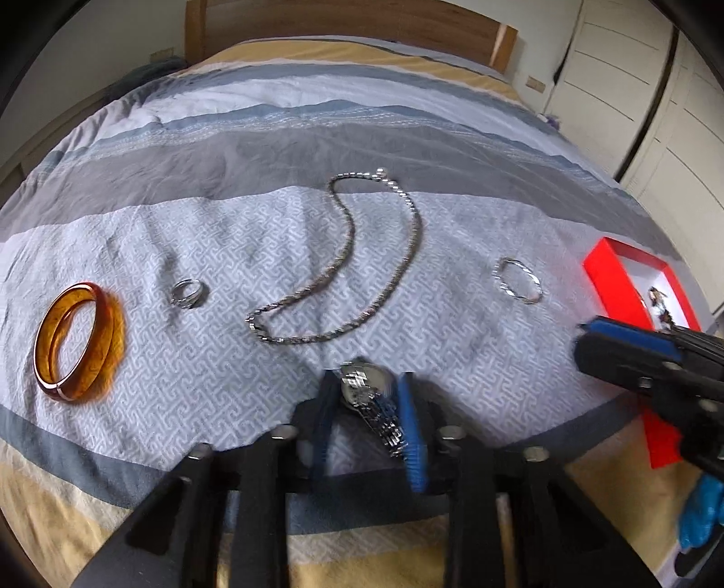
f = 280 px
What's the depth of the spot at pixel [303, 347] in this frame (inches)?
4.7
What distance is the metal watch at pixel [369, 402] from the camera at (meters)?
0.107
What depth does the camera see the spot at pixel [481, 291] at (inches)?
5.9
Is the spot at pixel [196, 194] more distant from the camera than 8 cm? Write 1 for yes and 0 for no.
1
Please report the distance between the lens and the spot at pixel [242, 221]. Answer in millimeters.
158
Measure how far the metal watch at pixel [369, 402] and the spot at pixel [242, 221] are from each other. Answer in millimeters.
133
